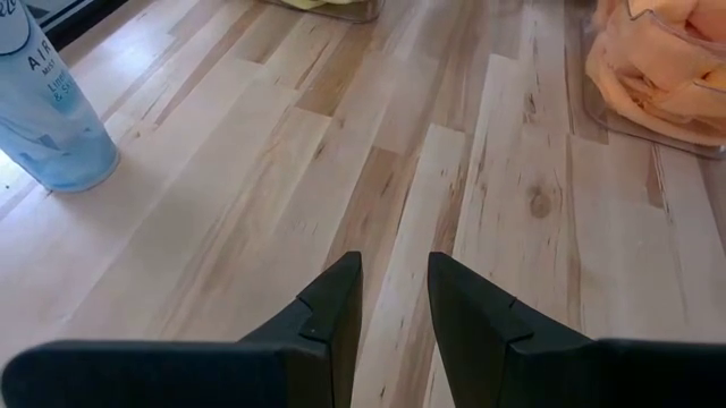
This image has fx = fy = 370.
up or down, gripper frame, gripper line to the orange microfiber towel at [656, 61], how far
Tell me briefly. Roughly 6.7 cm up.
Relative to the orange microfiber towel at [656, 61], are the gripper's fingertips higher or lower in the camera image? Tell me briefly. In the camera image, the gripper's fingertips appear lower than the orange microfiber towel at [656, 61].
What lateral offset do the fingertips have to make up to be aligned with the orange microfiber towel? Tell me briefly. Close to 25.4 cm right.
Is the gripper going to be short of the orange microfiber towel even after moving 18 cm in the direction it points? Yes
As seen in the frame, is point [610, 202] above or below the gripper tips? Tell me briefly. In the frame, point [610, 202] is above the gripper tips.
